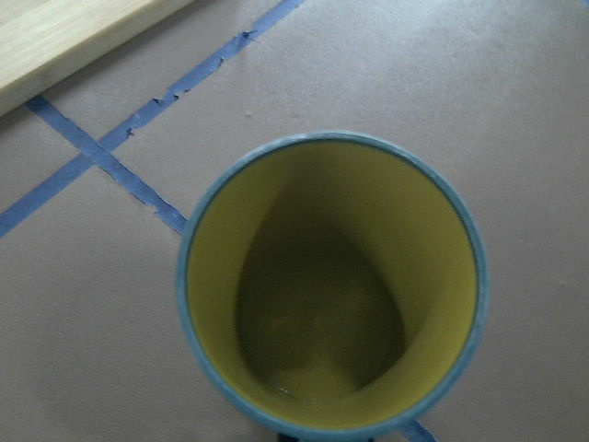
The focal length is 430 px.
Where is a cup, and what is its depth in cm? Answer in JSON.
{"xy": [332, 278], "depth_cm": 21.3}
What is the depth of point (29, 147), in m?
0.224
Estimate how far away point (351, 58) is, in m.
0.296
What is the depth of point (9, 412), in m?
0.178
